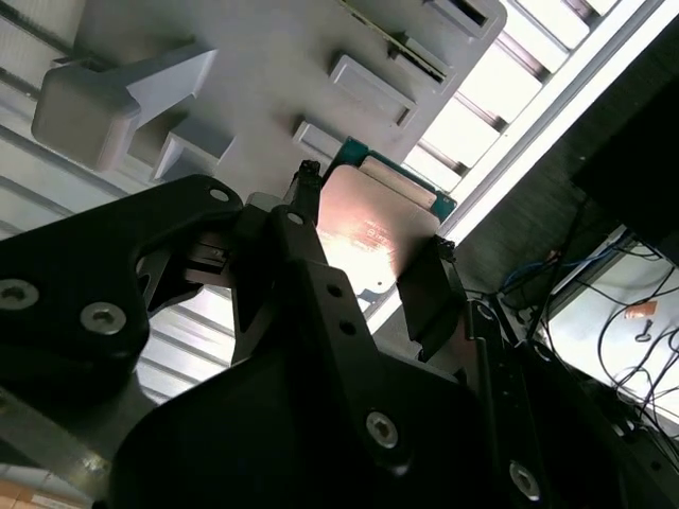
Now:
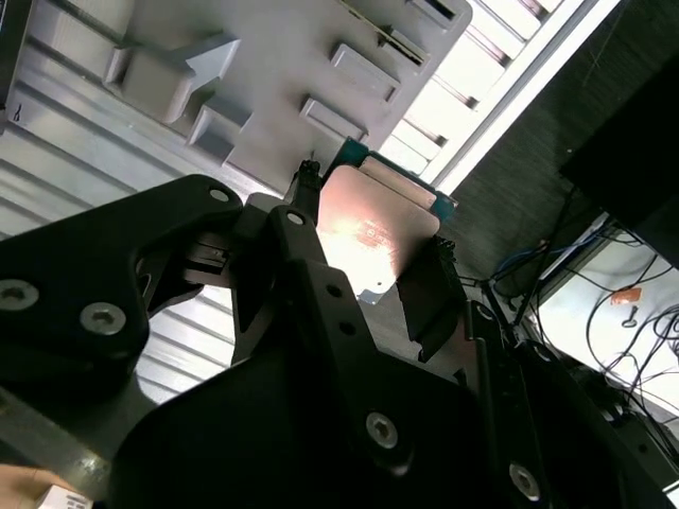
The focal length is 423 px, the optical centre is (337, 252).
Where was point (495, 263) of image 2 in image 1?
[503, 275]
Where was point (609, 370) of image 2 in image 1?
[621, 385]
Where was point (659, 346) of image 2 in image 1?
[674, 360]
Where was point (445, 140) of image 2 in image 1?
[466, 168]
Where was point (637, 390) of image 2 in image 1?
[649, 406]
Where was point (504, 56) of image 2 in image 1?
[542, 69]
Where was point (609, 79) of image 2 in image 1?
[626, 82]
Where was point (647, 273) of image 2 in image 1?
[663, 286]
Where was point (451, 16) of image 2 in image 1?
[482, 21]
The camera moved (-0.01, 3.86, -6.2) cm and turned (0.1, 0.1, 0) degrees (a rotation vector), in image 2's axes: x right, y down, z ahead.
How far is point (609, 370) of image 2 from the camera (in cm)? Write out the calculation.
Match in image 1: (621, 385)
Lens distortion: small
Corrected for the turn = (621, 385) rotated by (-0.1, -0.1, 0) degrees = (620, 386)
Parallax in y = 386 − 370 = 16 px
Pixels from centre = 386 − 252 = 134 px
Depth = (focal length × move down − pixels from centre × move ahead) ÷ parallax = (423 × 3.86 − 134 × (-6.2)) ÷ 16 = (1632.78 − (-830.8)) ÷ 16 = 2463.58 ÷ 16 = 154.0 cm
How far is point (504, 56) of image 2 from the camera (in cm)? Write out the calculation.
Match in image 1: (542, 69)
Lens distortion: small
Corrected for the turn = (542, 69) rotated by (-0.1, -0.1, 0) degrees = (541, 70)
Parallax in x = 541 − 504 = 37 px
Pixels from centre = 541 − 337 = 204 px
Depth = (focal length × move right − pixels from centre × move ahead) ÷ parallax = (423 × (-0.01) − 204 × (-6.2)) ÷ 37 = (-4.23 − (-1264.8)) ÷ 37 = 1260.57 ÷ 37 = 34.1 cm
